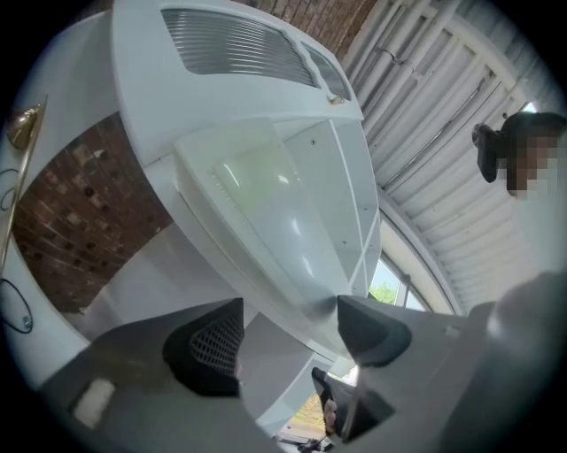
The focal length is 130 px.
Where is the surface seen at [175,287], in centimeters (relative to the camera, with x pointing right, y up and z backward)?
(-53.6, -29.0, -51.4)

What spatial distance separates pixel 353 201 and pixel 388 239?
4.534ft

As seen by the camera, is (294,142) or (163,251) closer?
(294,142)

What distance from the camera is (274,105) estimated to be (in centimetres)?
11.2

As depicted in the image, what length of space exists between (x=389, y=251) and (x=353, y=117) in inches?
62.45

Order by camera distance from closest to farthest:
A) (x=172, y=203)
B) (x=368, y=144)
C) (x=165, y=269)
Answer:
(x=172, y=203) → (x=165, y=269) → (x=368, y=144)

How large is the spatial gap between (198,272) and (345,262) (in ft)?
2.171

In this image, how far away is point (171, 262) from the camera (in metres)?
0.547

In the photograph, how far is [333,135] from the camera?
0.237 meters

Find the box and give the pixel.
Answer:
(267, 204)

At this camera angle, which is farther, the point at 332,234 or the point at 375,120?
the point at 375,120

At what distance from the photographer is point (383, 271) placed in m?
1.318

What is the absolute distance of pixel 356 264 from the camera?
358 millimetres

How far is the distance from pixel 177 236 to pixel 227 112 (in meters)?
0.754

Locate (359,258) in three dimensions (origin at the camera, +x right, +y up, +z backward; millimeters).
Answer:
(222, -93, -368)

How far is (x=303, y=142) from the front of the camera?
285mm

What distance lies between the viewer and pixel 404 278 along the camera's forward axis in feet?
4.346

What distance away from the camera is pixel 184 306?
49.5 centimetres
